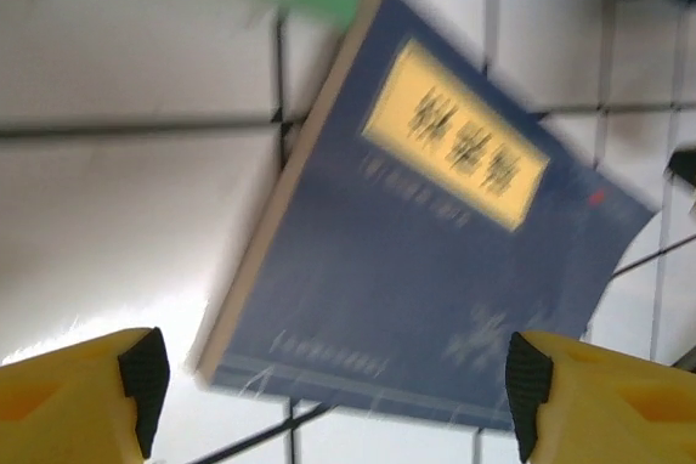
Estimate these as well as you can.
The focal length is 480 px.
### what correction lines the end effector up with the tiles seen at x=350, y=437? horizontal and vertical
Report lengths in inches.
0.2 in to the right and 3.6 in down, roughly.

### How much further along its pointing direction must the tool tip go to reach the level of the tiles seen at x=350, y=437 (inches)?
About 1.9 in.

